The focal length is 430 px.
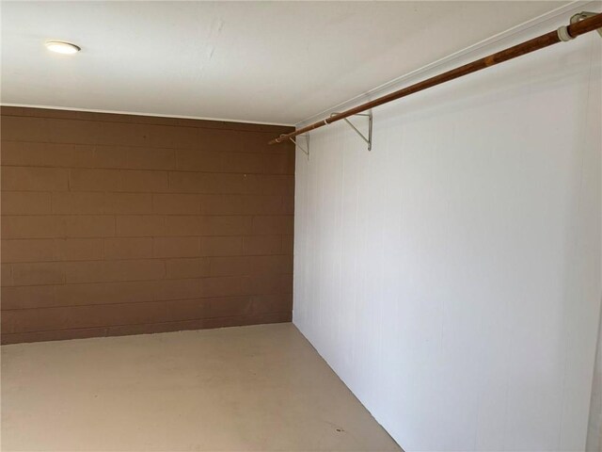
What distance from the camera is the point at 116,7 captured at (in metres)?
1.54

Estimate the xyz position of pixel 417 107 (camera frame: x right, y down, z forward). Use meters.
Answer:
(0.64, -0.65, 2.35)

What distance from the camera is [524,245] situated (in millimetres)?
1667

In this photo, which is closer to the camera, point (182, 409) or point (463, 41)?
point (463, 41)

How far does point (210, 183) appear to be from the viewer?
4316mm

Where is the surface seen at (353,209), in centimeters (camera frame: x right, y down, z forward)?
(38, -12, 314)

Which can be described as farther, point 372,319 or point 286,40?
point 372,319

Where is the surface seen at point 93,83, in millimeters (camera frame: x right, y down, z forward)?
(-1358, -933, 2814)

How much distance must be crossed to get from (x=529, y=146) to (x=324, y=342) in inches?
103

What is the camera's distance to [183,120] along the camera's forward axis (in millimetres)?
4188

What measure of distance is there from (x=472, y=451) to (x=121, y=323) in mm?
3402

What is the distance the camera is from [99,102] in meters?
3.53

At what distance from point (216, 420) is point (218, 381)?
21.6 inches

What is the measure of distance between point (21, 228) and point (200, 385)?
219 cm

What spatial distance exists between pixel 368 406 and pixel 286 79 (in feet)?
7.26

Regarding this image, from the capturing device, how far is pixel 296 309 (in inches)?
182

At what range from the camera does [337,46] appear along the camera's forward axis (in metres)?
1.93

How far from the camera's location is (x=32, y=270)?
154 inches

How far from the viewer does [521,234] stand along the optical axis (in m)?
1.68

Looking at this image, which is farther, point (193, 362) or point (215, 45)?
point (193, 362)

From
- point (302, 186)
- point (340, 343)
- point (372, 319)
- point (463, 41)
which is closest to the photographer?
point (463, 41)

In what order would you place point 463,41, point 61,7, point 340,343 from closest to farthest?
point 61,7 < point 463,41 < point 340,343

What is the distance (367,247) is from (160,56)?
171cm
